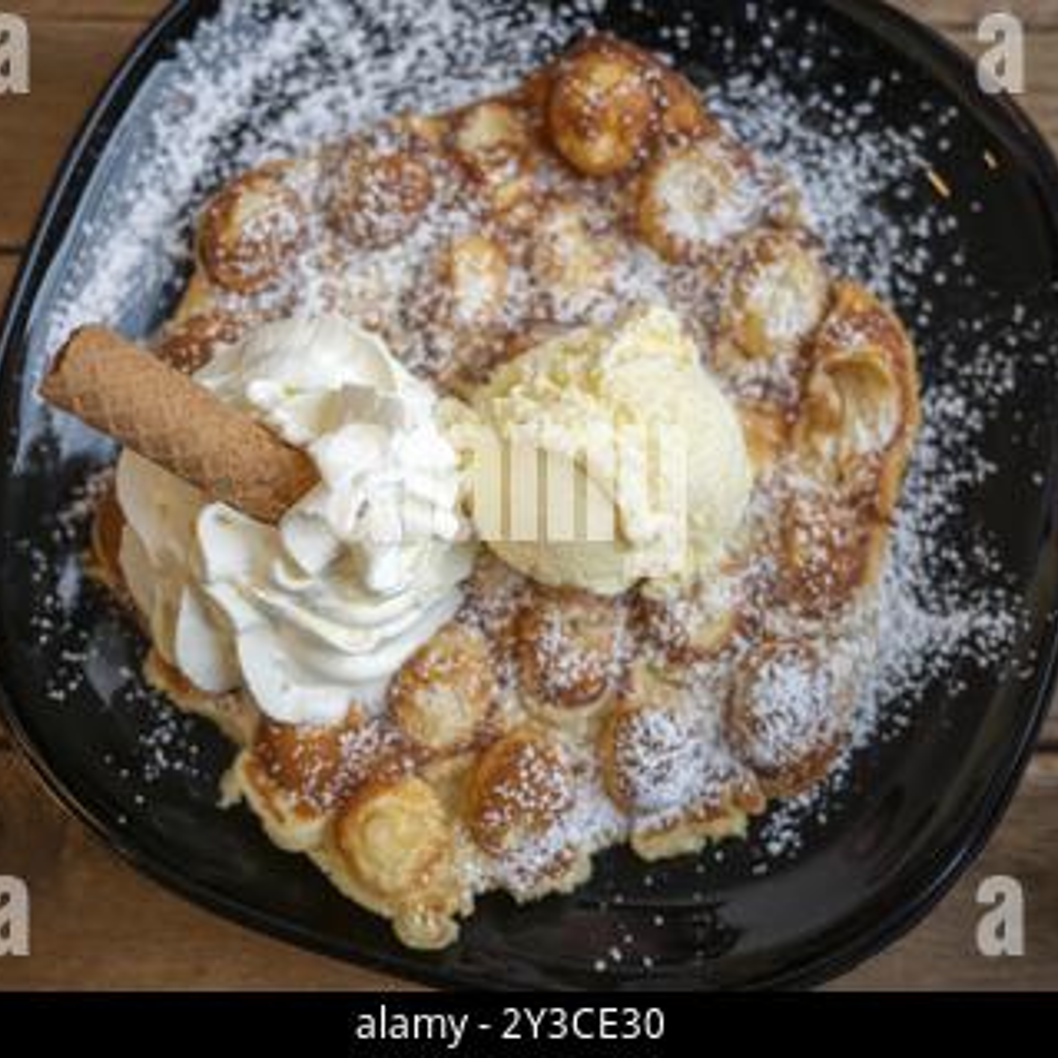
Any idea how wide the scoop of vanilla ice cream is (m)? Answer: approximately 0.057 meters
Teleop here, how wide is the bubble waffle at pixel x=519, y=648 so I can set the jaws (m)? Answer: approximately 0.180 meters
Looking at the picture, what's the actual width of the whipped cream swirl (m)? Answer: approximately 0.075 meters
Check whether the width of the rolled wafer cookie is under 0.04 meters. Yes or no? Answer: yes
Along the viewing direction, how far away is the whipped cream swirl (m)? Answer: approximately 0.447 meters
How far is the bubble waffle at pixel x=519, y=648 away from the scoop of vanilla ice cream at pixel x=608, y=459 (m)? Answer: approximately 0.062 meters
